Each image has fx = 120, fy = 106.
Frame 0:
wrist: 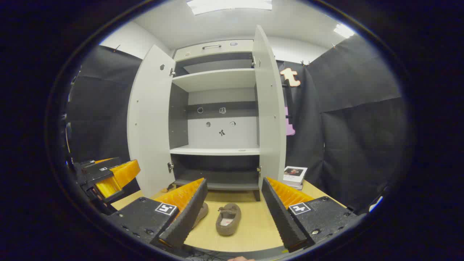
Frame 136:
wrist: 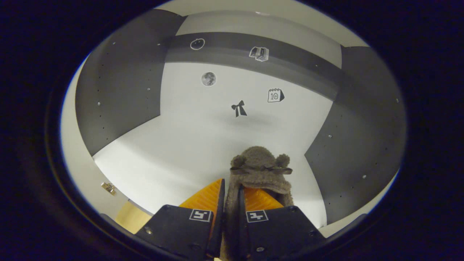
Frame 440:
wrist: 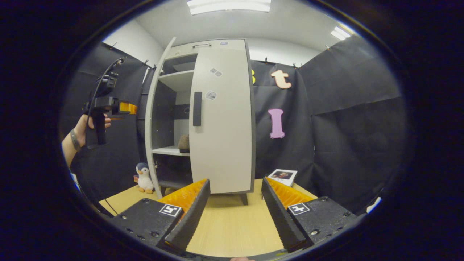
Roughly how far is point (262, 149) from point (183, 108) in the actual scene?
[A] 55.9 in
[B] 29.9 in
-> [B]
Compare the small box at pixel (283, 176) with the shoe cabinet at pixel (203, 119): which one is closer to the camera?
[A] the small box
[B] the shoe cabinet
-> [B]
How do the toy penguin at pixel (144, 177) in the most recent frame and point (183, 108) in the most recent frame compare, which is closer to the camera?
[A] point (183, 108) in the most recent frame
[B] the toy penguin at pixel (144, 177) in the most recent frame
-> [B]
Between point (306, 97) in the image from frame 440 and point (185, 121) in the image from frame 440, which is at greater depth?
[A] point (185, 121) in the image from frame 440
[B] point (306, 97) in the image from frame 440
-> [B]
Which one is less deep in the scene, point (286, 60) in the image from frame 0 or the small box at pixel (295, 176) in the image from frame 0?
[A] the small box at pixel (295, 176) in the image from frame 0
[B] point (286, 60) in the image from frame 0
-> [A]
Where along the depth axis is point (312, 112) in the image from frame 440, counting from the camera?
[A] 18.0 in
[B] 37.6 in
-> [B]
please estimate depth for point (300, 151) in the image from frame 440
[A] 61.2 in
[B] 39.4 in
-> [B]
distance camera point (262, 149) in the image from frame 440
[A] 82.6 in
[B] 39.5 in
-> [B]
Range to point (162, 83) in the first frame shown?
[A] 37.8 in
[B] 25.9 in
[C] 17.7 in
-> [C]
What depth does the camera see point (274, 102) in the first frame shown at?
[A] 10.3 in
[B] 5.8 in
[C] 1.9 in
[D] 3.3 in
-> [A]
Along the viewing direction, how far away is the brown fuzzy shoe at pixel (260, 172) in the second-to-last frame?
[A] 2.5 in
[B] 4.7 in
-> [B]
